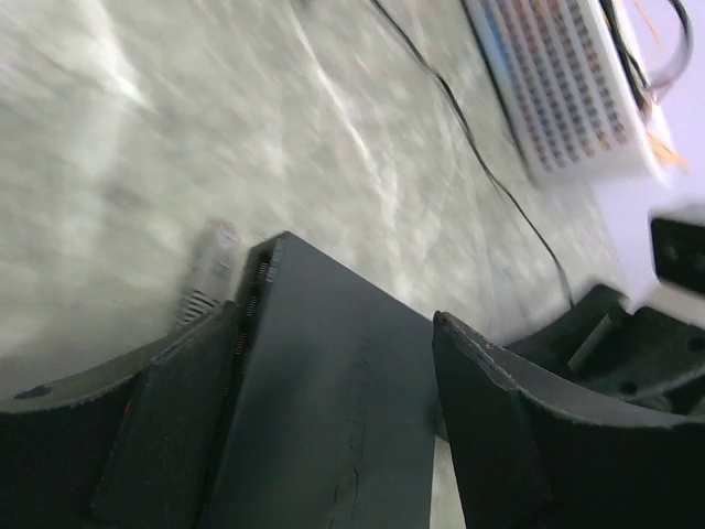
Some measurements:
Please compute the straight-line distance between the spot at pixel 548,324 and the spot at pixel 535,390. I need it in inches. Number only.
7.1
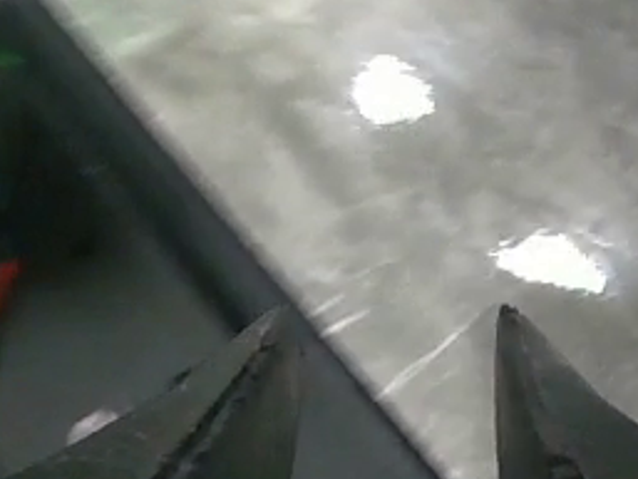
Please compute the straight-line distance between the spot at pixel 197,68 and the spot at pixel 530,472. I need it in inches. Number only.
5.8
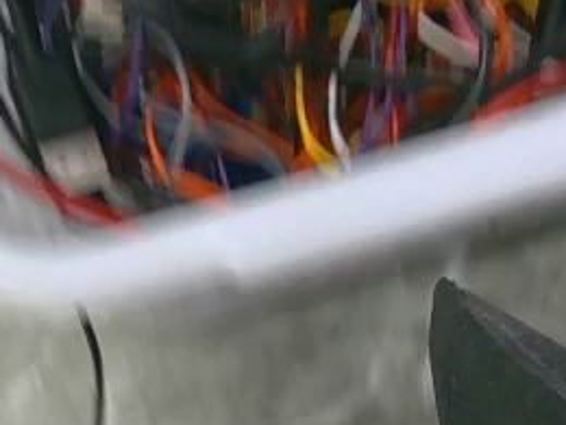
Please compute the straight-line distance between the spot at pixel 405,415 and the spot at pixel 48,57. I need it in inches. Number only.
5.6
